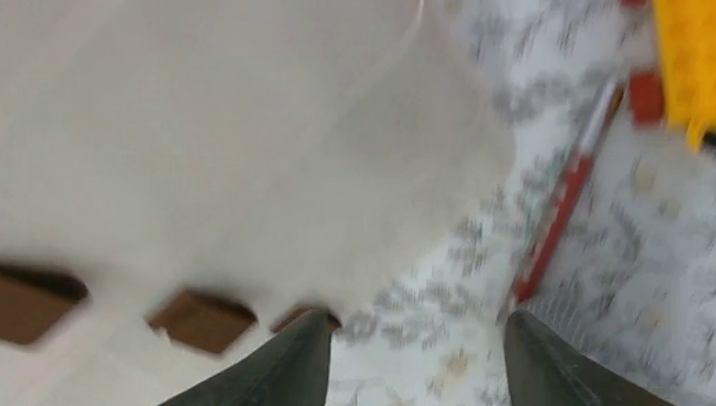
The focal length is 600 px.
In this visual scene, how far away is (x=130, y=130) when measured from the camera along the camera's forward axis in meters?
0.144

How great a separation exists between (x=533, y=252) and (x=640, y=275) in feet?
0.171

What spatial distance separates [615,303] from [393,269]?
111mm

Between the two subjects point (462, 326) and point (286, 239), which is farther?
point (462, 326)

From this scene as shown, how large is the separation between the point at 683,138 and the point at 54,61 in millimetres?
266

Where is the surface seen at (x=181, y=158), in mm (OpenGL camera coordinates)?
(-45, 11, -159)

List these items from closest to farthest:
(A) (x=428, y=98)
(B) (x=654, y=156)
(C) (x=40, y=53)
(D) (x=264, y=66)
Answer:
(C) (x=40, y=53)
(D) (x=264, y=66)
(A) (x=428, y=98)
(B) (x=654, y=156)

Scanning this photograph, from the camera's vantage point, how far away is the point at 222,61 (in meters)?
0.146

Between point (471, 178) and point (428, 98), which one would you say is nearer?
point (428, 98)

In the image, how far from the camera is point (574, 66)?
310mm

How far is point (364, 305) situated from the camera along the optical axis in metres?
0.323

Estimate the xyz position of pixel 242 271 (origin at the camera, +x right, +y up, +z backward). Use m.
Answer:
(-0.041, -0.025, -0.217)

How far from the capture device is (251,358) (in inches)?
4.38

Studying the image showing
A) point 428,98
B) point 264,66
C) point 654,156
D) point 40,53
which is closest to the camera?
point 40,53

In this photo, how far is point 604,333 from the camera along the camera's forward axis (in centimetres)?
27.1

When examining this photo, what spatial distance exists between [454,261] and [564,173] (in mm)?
72

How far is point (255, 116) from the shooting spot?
0.166 meters

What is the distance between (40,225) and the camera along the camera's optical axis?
148 mm

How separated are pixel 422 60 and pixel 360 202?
62 mm

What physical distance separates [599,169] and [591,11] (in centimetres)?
8.7

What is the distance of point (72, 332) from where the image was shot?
0.186 meters

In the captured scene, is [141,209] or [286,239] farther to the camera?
[286,239]

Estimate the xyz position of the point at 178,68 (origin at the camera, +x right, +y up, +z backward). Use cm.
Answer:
(-3.9, 3.0, -14.0)
